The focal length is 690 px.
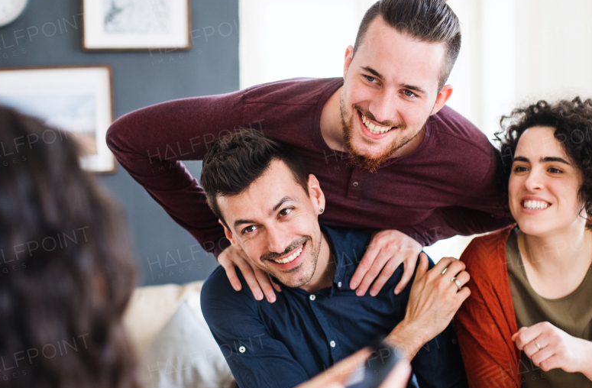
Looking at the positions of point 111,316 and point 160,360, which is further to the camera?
point 160,360

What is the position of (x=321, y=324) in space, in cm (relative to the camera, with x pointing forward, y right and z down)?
(174, 7, 33)

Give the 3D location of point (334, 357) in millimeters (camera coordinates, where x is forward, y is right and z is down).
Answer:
(1736, 97, 414)

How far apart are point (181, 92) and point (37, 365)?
2.89 m

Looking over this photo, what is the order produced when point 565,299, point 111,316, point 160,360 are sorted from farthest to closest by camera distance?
1. point 160,360
2. point 565,299
3. point 111,316

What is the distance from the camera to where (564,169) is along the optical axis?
1.66 m

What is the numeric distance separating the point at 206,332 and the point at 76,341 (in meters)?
2.11

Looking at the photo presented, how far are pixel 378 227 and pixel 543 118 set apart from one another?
0.52 m

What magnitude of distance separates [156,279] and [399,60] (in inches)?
85.0

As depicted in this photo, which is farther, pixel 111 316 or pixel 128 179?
pixel 128 179

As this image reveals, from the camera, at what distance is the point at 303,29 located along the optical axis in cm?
360

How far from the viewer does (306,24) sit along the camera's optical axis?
3.60 metres

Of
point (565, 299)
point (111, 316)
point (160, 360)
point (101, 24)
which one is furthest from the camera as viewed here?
point (101, 24)

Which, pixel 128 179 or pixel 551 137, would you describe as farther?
pixel 128 179

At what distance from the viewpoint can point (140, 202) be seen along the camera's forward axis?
11.4ft

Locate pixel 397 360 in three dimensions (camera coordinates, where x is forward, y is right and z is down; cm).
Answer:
(70, 10, 17)

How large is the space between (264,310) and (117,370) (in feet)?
3.47

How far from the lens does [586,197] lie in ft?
5.44

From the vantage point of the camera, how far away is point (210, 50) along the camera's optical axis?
3431 millimetres

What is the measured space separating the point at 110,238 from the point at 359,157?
110cm

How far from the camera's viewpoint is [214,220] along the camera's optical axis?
6.87 ft

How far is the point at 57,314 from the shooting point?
25.6 inches

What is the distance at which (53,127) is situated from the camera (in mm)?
688
